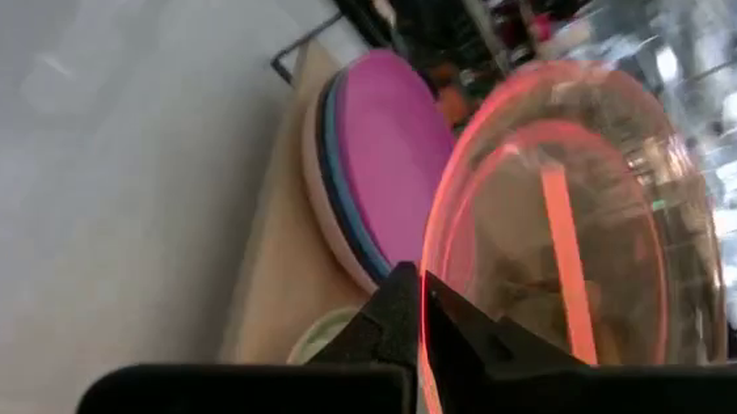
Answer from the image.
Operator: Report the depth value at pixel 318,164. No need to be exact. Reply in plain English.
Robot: Estimated at 25 centimeters.
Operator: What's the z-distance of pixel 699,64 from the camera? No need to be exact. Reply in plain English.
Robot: Depth: 439 centimeters.
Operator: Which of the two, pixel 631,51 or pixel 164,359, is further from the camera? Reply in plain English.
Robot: Pixel 631,51.
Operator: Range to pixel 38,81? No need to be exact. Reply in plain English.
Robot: 20 centimeters from the camera.
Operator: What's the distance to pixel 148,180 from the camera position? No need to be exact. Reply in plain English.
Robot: 24 centimeters, roughly.
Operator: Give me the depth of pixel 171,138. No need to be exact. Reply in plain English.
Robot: Roughly 26 centimeters.
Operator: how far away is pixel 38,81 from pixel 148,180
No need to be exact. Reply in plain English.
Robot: Somewhere around 7 centimeters.
